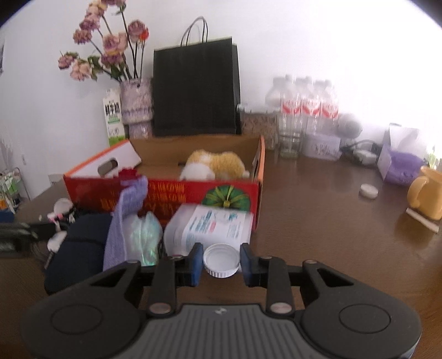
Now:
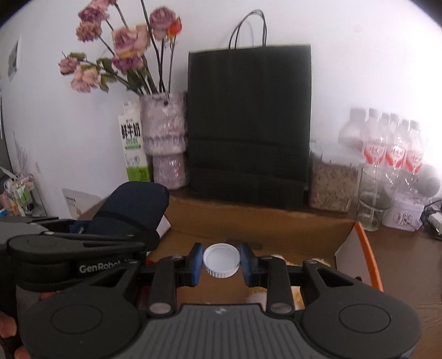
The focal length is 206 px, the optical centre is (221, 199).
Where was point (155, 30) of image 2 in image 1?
[131, 36]
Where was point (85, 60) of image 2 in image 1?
[78, 58]
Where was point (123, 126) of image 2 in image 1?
[107, 105]
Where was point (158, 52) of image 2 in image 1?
[133, 51]
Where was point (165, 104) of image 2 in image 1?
[138, 86]
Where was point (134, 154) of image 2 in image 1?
[115, 127]
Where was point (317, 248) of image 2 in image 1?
hidden
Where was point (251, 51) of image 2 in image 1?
[196, 46]
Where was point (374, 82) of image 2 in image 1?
[291, 56]
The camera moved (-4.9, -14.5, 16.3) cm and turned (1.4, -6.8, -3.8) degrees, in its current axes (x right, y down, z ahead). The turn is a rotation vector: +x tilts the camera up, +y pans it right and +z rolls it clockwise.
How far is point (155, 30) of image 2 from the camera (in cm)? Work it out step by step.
Same point in image 1: (131, 36)
Lens distortion: too large to triangulate
Depth by eye ≈ 27.3 cm
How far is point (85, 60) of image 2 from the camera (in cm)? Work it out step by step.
Same point in image 1: (78, 58)
Lens distortion: too large to triangulate
Depth by eye ≈ 36.4 cm
